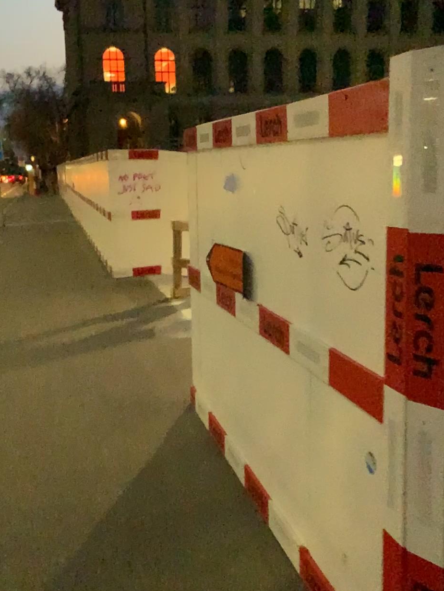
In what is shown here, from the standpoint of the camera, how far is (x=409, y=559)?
93.4 inches

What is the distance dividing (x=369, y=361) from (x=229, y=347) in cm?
201

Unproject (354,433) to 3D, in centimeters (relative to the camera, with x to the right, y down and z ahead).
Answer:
(48, 50, 277)

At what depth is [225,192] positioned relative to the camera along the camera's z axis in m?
4.47

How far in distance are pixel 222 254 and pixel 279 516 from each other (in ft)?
5.34

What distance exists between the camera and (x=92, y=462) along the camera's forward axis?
189 inches

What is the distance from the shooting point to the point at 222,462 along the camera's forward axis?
472 cm

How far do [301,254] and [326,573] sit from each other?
132 centimetres

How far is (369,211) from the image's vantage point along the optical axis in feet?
8.42

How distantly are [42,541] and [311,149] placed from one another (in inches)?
91.4

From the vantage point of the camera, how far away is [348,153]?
8.88 feet

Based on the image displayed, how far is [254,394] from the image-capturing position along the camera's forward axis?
13.5 feet

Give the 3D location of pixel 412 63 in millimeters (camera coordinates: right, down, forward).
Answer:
(525, -638, 2143)

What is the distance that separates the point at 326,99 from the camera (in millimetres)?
2722

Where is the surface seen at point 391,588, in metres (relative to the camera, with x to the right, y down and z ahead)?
(0.55, 0.94, 2.45)

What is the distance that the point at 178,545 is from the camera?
3.74 metres
